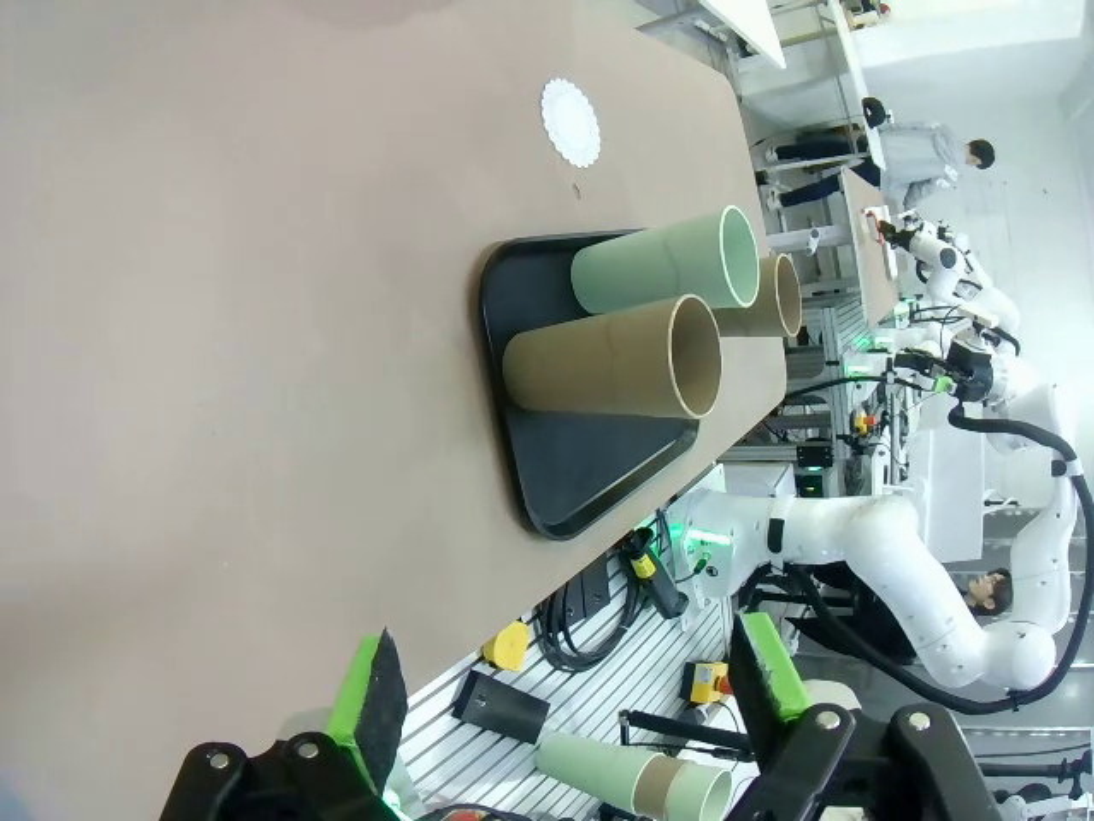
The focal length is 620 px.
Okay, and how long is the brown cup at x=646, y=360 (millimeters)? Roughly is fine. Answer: 170 millimetres.
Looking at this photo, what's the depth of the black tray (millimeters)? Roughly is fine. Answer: 572 millimetres.
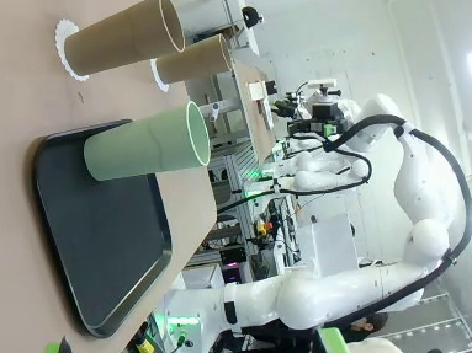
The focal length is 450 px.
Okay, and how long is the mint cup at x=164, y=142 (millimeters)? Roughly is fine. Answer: 170 millimetres.
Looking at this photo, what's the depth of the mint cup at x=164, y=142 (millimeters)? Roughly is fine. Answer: 552 millimetres.
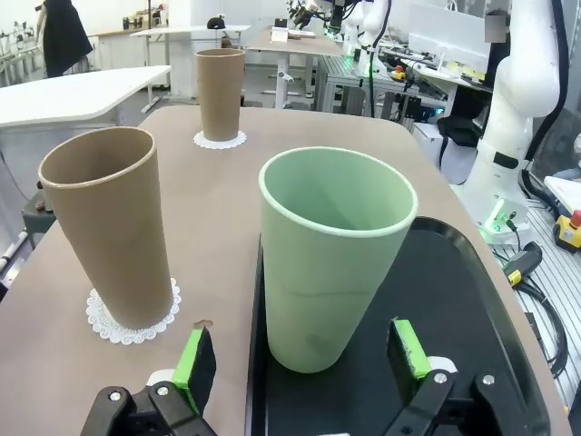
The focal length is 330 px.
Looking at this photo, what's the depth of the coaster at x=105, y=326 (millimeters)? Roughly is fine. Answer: 260 millimetres.
